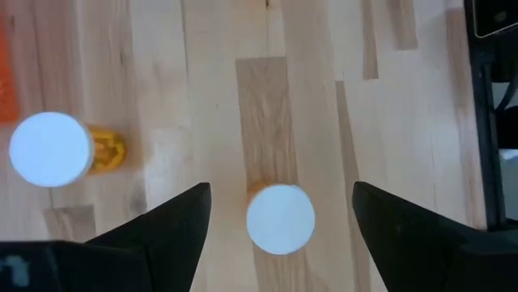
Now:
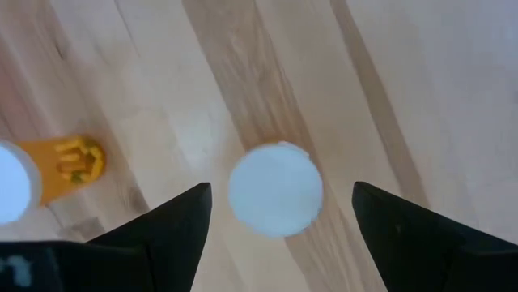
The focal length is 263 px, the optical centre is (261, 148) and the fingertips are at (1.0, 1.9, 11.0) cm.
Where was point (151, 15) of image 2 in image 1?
[209, 59]
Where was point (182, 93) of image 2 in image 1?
[211, 124]
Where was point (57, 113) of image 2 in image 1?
[98, 105]
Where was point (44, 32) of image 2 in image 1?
[115, 39]
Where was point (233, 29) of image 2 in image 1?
[266, 93]
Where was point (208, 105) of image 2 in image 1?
[228, 140]
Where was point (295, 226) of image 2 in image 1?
[288, 248]
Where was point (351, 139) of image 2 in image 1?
[327, 197]
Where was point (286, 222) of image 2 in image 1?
[284, 244]
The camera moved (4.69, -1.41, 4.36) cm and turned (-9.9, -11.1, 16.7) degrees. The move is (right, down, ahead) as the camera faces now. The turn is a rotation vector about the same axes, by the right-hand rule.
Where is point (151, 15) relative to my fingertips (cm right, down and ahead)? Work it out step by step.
Same point in image 1: (209, 59)
Lens distortion: small
With the camera's turn undone = (209, 59) rotated by (9.9, 11.1, -16.7) degrees = (227, 21)
Shift in x = 227 - 151 = 76 px
Pixels from centre = 227 - 261 = -34 px
Depth = (focal length · move right - pixels from centre · move ahead) / shift = (263 · 4.69 - (-34) · 4.36) / 76 = (1233.47 - (-148.24)) / 76 = 1381.71 / 76 = 18.2 cm
Right of the camera = (x - centre x) · depth / focal length = (151 - 261) · 18.2 / 263 = -7.6 cm
Down from the camera = (y - centre y) · depth / focal length = (15 - 148) · 18.2 / 263 = -9.2 cm
From the fingertips = (right, down, depth) - fingertips = (-7.6, -9.2, 18.2) - (1.0, 1.9, 11.0) = (-8.6, -11.1, 7.2) cm
If I closed now, would that point be between the fingertips? no
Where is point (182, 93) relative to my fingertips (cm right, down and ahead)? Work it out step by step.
Same point in image 1: (211, 124)
Lens distortion: small
With the camera's turn undone = (211, 124) rotated by (9.9, 11.1, -16.7) degrees = (250, 87)
Shift in x = 250 - 182 = 68 px
Pixels from centre = 250 - 261 = -11 px
Depth = (focal length · move right - pixels from centre · move ahead) / shift = (263 · 4.69 - (-11) · 4.36) / 68 = (1233.47 - (-47.96)) / 68 = 1281.43 / 68 = 18.8 cm
Right of the camera = (x - centre x) · depth / focal length = (182 - 261) · 18.8 / 263 = -5.6 cm
Down from the camera = (y - centre y) · depth / focal length = (93 - 148) · 18.8 / 263 = -3.9 cm
From the fingertips = (right, down, depth) - fingertips = (-5.6, -3.9, 18.8) - (1.0, 1.9, 11.0) = (-6.6, -5.8, 7.8) cm
If I closed now, would that point be between the fingertips? no
